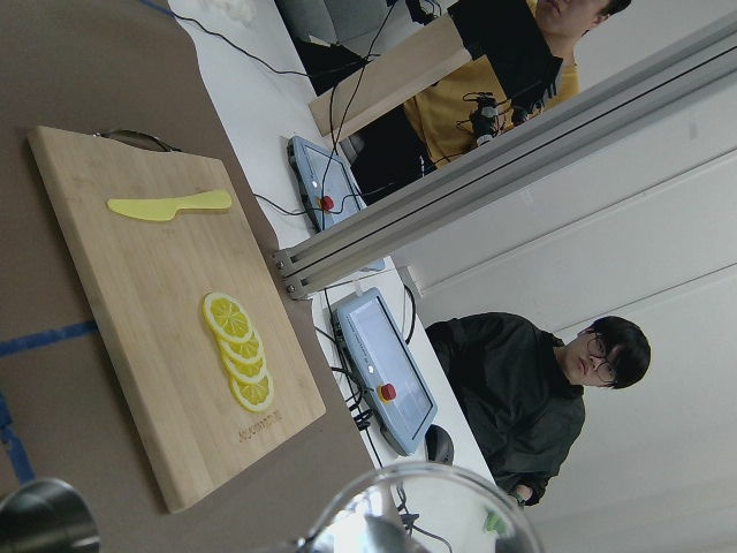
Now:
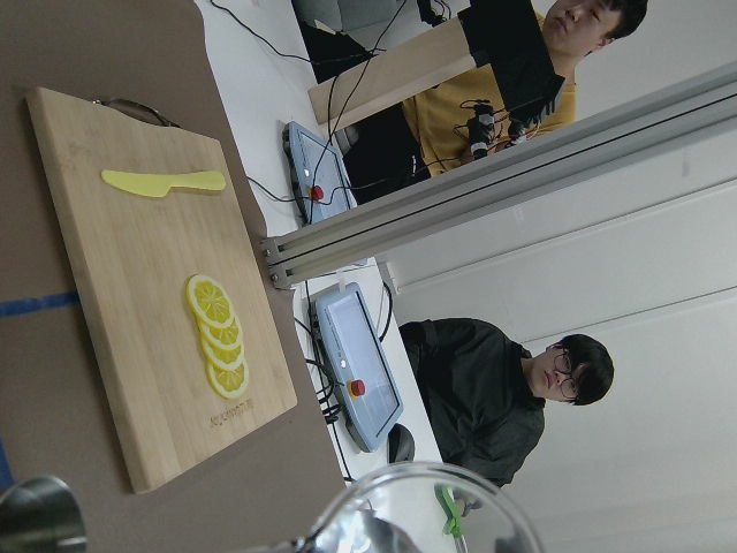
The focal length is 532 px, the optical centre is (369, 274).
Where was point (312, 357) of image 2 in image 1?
[339, 365]
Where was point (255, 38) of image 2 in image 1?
[250, 59]
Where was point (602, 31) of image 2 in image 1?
[597, 8]
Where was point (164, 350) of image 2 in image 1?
[185, 369]
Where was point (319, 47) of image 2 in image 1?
[314, 61]
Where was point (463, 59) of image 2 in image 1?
[458, 53]
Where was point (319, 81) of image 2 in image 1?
[318, 93]
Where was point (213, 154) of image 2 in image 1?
[217, 174]
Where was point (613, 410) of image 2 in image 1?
[654, 391]
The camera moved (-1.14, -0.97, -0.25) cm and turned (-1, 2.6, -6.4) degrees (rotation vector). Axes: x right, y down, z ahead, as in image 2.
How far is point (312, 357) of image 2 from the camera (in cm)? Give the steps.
In image 1: (339, 365)
Lens distortion: small
Corrected for the turn = (339, 365) rotated by (1, -2.6, 6.4) degrees = (305, 351)
Disparity in x = 305 − 312 = -7 px, too small to triangulate
Depth ≈ 91.9 cm
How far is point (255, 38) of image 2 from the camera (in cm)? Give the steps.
In image 1: (250, 59)
Lens distortion: small
Corrected for the turn = (250, 59) rotated by (1, -2.6, 6.4) degrees = (249, 32)
Disparity in x = 249 − 255 = -6 px, too small to triangulate
Depth ≈ 112.6 cm
